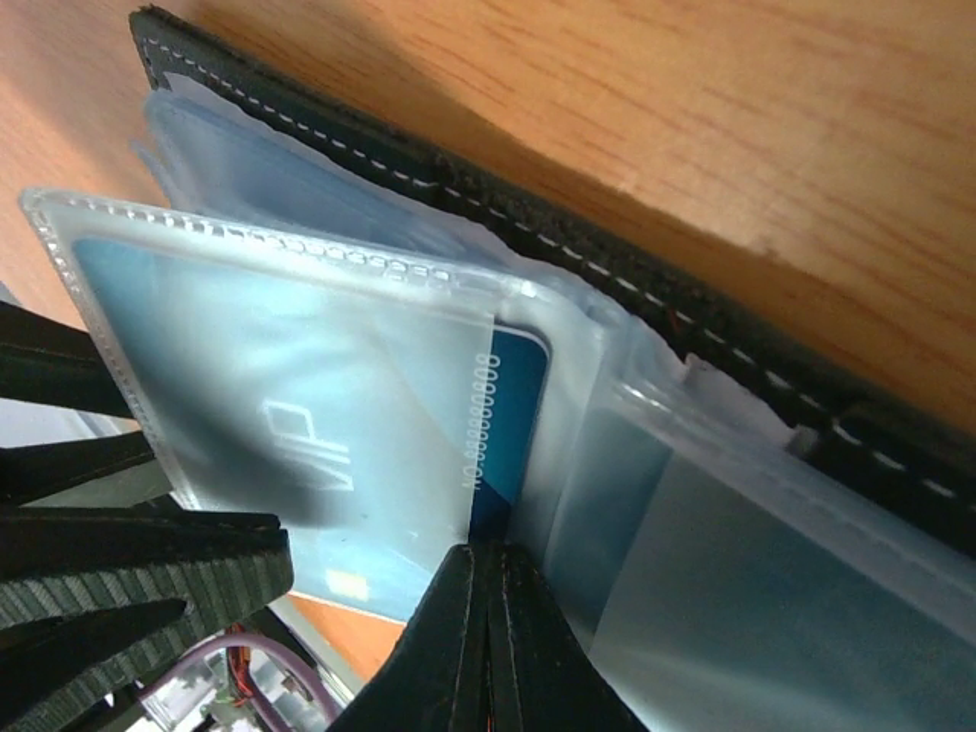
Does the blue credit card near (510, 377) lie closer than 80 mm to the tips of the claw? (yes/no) yes
